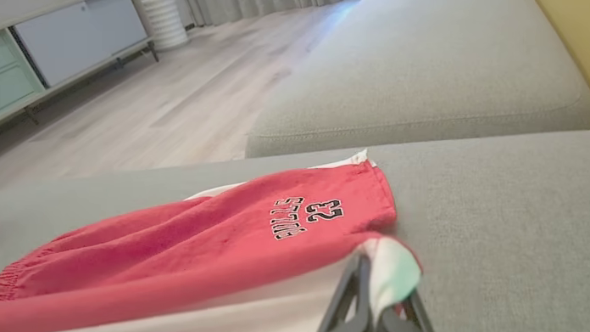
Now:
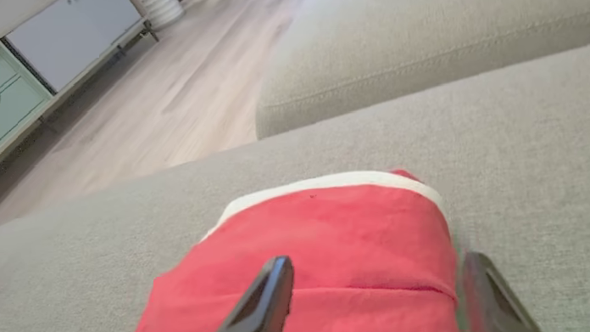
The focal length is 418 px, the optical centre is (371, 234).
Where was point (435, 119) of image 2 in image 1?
[378, 163]
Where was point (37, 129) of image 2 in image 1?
[18, 117]
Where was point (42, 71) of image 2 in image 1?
[40, 65]
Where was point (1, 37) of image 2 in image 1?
[9, 26]
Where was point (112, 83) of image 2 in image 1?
[104, 90]
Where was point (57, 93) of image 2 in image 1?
[49, 88]
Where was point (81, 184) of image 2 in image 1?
[55, 176]
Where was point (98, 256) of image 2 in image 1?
[112, 215]
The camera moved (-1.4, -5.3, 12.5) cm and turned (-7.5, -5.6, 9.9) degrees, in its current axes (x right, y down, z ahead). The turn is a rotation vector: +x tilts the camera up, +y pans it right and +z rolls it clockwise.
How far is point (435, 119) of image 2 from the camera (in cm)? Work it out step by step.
In image 1: (378, 163)
Lens distortion: small
Corrected for the turn = (378, 163) rotated by (7.5, 5.6, -9.9) degrees = (402, 101)
Disparity in x = 402 - 435 = -33 px
Pixels from centre = 402 - 371 = 31 px
Depth = (focal length * move right - pixels from centre * move ahead) / disparity = (418 * (-1.4) - 31 * 12.5) / (-33) = (-585.2 - 387.5) / (-33) = -972.7 / (-33) = 29.5 cm
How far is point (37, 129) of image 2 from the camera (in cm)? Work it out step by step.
In image 1: (18, 117)
Lens distortion: too large to triangulate
Depth: about 232.0 cm
